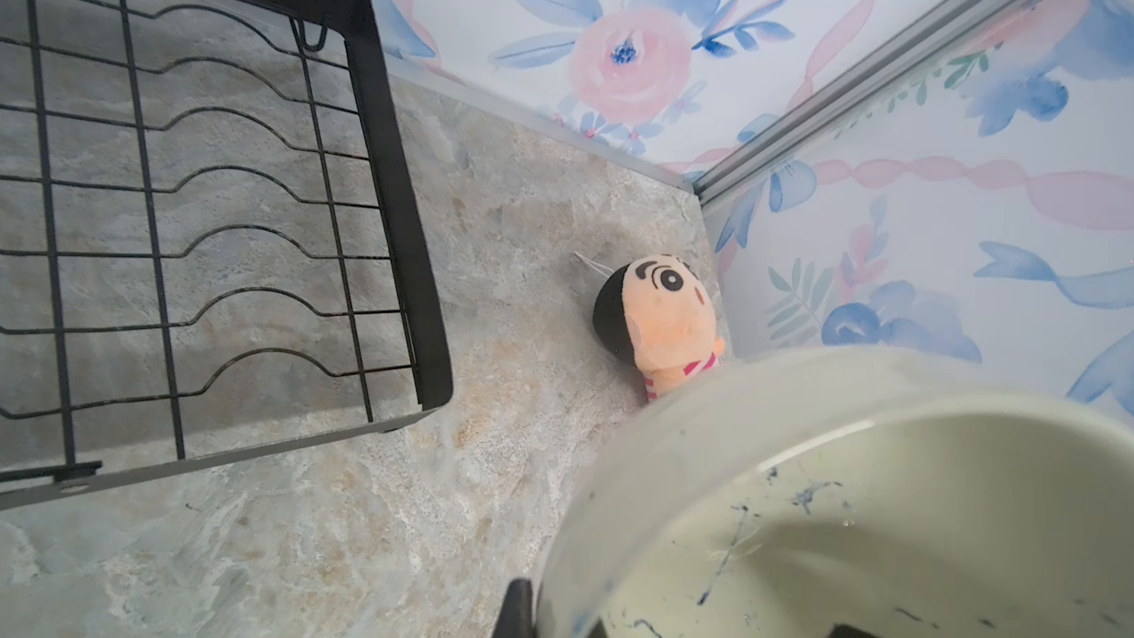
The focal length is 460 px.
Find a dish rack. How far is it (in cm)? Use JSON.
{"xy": [170, 291], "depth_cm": 24.9}
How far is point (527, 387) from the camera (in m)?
0.373
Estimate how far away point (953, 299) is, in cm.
46.0
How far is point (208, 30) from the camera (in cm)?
30.1
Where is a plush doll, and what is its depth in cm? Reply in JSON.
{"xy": [653, 314], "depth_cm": 37.6}
